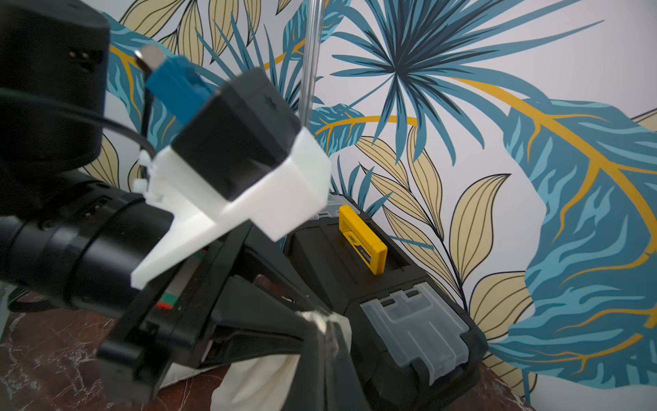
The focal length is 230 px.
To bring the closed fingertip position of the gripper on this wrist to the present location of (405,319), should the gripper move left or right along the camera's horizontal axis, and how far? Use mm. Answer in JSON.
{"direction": "right", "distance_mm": 109}

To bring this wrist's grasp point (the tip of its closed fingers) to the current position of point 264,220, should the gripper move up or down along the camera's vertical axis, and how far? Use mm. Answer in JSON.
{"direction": "up", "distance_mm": 45}

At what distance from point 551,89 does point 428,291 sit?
343 mm

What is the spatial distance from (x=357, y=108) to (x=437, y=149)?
0.25 metres

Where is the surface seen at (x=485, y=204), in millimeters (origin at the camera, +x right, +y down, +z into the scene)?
(310, 4, 440)

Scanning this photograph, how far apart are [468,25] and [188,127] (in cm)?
53.4

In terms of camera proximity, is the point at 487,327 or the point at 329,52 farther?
the point at 329,52

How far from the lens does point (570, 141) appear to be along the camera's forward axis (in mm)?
344

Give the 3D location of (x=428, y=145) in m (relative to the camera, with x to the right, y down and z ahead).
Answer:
(0.229, -0.115, 0.502)

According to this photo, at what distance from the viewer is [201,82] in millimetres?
74

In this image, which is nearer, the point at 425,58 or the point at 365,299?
the point at 365,299

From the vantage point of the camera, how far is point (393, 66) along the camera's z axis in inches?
20.89

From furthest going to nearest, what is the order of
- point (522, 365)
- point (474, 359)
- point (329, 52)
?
1. point (329, 52)
2. point (522, 365)
3. point (474, 359)

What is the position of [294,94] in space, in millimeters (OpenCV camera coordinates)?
(-93, -321, 741)

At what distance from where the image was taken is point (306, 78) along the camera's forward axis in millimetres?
727

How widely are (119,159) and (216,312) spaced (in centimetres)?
62.1

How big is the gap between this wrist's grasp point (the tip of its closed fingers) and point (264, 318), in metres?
0.04

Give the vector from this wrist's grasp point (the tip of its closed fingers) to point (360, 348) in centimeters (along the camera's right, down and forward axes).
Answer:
(4.4, 11.3, 18.1)

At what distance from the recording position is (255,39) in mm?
600

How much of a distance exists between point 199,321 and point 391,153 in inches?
21.67

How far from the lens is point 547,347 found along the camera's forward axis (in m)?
0.40

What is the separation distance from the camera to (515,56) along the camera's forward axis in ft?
1.23

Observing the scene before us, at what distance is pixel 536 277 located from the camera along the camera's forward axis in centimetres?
39.9

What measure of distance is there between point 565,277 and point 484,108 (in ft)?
0.96

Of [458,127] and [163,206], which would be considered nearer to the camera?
[163,206]

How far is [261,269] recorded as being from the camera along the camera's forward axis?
0.452 ft

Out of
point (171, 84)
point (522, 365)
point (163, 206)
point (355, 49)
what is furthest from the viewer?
point (355, 49)
